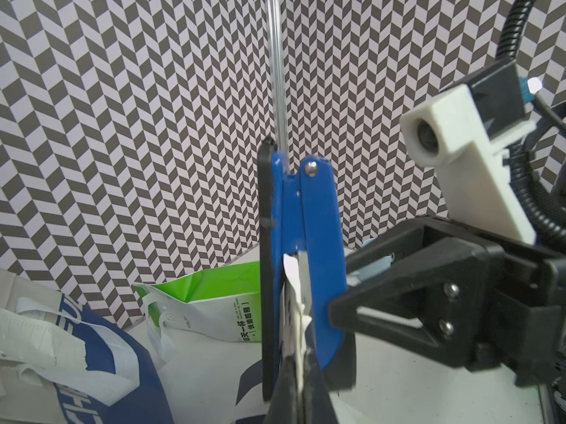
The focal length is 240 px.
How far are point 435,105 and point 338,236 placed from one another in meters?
0.08

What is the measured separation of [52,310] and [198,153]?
423mm

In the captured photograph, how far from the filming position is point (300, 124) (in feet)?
2.55

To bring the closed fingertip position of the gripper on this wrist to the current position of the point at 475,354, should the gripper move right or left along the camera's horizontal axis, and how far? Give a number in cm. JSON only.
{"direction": "right", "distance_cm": 9.6}

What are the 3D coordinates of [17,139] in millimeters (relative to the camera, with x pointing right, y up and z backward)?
(-401, 102, -378)

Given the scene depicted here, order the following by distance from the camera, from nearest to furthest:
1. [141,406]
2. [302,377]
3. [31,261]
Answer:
[302,377]
[141,406]
[31,261]

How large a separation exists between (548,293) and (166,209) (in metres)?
0.62

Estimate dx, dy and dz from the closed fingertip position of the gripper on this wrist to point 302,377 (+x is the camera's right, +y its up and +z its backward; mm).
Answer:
(4, 5, 16)

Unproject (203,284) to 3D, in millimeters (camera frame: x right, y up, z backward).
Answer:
(-156, -138, -465)

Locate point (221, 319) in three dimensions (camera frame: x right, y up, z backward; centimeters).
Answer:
(-11.8, -19.7, -44.9)

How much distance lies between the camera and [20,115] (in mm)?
378

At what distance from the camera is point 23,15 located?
36.7 centimetres

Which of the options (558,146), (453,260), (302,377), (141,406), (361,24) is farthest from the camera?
(361,24)

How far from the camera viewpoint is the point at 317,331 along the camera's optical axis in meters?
0.13

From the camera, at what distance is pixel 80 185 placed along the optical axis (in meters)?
0.44

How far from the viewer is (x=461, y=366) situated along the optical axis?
0.12 metres

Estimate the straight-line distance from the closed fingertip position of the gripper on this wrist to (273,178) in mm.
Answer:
74

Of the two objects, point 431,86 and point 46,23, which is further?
point 431,86

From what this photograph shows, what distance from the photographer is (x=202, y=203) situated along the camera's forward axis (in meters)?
0.65

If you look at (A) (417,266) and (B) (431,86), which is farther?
(B) (431,86)

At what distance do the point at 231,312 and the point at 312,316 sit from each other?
35.4cm

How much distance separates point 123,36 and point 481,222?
1.974ft

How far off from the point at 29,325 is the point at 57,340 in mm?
29

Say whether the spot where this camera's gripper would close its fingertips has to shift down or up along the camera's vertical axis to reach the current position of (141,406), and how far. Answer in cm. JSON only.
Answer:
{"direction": "down", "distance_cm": 15.4}

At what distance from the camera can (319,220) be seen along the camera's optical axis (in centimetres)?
12.4

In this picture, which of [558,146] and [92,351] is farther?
[558,146]

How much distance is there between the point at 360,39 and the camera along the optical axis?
606 millimetres
